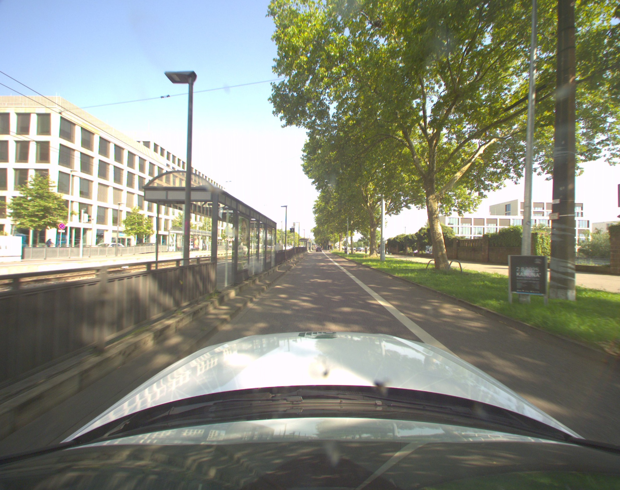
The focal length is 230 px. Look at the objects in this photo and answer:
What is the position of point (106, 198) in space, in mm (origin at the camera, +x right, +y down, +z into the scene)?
(-34995, -7525, 39002)

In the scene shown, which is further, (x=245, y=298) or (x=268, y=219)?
(x=268, y=219)

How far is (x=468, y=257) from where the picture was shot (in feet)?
79.2

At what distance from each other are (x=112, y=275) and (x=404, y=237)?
4220cm

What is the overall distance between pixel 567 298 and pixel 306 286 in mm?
7093

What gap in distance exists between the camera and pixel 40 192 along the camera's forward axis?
2362 centimetres

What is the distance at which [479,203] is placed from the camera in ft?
82.4

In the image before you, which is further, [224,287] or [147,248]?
[147,248]

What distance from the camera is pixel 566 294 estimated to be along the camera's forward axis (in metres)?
6.43

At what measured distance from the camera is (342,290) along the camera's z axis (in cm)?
773

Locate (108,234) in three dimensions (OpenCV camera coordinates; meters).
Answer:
(-34.94, -1.55, 39.45)

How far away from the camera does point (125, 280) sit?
22.0ft

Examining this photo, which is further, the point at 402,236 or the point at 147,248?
the point at 402,236

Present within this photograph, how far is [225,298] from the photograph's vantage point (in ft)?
19.3

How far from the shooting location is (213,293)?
5.43 m

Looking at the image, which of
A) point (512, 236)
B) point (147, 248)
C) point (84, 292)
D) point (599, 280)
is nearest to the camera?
point (84, 292)

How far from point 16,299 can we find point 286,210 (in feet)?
53.8

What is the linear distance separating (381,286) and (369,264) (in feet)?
28.8

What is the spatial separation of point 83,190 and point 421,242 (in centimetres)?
5205

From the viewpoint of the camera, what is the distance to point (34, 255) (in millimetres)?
14338

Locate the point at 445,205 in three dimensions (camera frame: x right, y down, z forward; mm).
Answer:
(14018, -3997, 24815)

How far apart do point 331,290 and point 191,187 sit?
16.4 feet

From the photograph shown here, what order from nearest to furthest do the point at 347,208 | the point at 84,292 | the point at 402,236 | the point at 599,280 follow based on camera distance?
the point at 84,292 → the point at 599,280 → the point at 347,208 → the point at 402,236
